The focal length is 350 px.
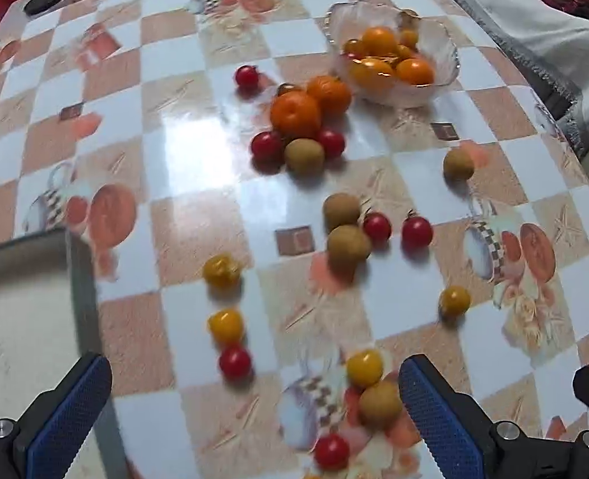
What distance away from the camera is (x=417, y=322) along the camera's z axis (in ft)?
0.709

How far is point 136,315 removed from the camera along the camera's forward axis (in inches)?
7.97

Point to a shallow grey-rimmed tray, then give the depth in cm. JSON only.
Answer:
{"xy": [79, 288], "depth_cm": 17.8}

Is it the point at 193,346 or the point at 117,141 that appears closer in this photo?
the point at 193,346

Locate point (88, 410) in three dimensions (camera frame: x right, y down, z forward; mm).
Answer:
(-60, 51, 80)

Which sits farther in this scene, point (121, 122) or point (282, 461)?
point (121, 122)

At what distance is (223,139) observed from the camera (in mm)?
257

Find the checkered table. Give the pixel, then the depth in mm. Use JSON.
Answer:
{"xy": [194, 142], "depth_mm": 254}

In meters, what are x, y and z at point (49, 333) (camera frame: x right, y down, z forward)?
(-0.166, 0.064, 0.187)

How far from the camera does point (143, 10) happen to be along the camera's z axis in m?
0.325

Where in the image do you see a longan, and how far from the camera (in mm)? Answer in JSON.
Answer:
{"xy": [380, 401], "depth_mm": 177}

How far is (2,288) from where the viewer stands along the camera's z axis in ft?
0.629

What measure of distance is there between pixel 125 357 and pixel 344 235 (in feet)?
0.519

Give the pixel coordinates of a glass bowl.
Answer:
(446,67)

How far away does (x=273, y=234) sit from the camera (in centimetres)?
23.1

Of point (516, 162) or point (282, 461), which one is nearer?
point (282, 461)

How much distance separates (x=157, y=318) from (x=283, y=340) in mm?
81

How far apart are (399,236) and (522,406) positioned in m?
0.165

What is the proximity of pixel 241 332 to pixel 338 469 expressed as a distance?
0.106m

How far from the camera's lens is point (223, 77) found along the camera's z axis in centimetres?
28.3

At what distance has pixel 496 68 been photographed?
1.042 ft
